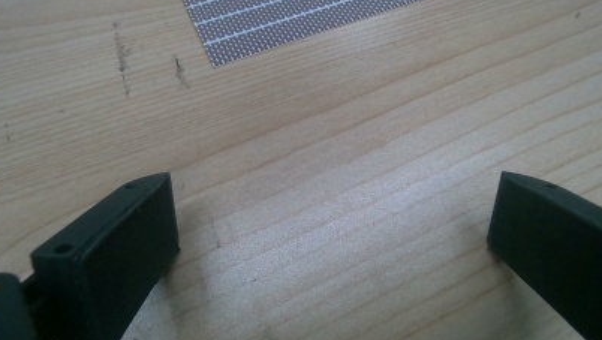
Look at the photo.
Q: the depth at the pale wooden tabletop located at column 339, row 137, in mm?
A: In camera coordinates, the pale wooden tabletop located at column 339, row 137 has a depth of 115 mm.
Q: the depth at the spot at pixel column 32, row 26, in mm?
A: In camera coordinates, the spot at pixel column 32, row 26 has a depth of 139 mm.
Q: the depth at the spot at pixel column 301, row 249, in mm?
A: In camera coordinates, the spot at pixel column 301, row 249 has a depth of 100 mm.
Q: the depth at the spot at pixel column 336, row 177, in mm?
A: In camera coordinates, the spot at pixel column 336, row 177 has a depth of 109 mm.
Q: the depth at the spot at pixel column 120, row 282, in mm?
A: In camera coordinates, the spot at pixel column 120, row 282 has a depth of 63 mm.
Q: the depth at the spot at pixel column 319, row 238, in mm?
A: In camera coordinates, the spot at pixel column 319, row 238 has a depth of 101 mm.
